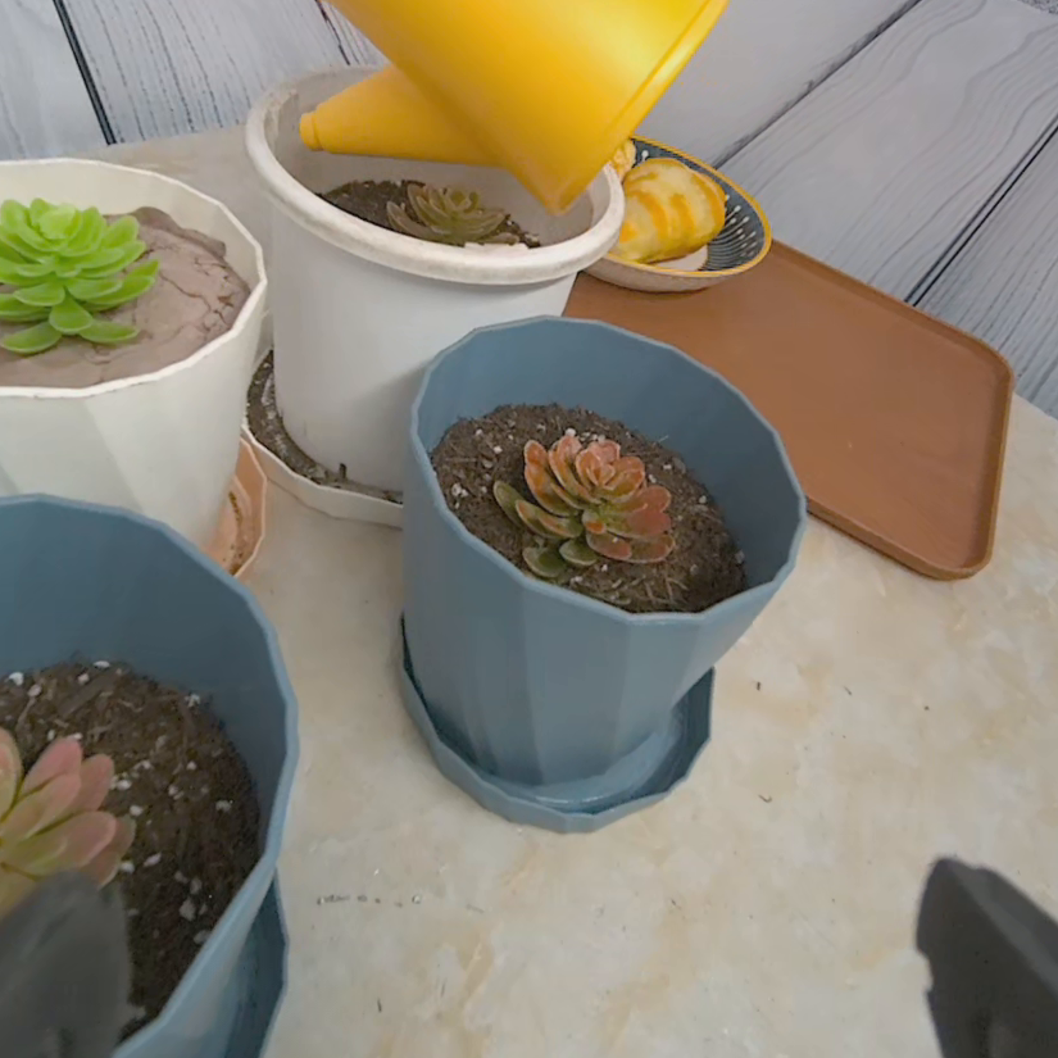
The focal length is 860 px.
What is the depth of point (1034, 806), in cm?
38.3
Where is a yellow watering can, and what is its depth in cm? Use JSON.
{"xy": [537, 9], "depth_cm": 25.9}
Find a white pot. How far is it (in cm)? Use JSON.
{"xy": [384, 298], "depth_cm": 34.0}
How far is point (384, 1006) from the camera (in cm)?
26.9
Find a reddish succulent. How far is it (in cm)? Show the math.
Pixel: (589, 511)
Edges: (569, 431), (595, 565)
Size in pixels = √((595 − 569)² + (565 − 431)²) = 136 px
True size ≈ 5.0 cm
Depth = focal length × true size / size in pixels = 860 × 5.0 / 136 = 31.6 cm
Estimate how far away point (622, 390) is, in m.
0.352
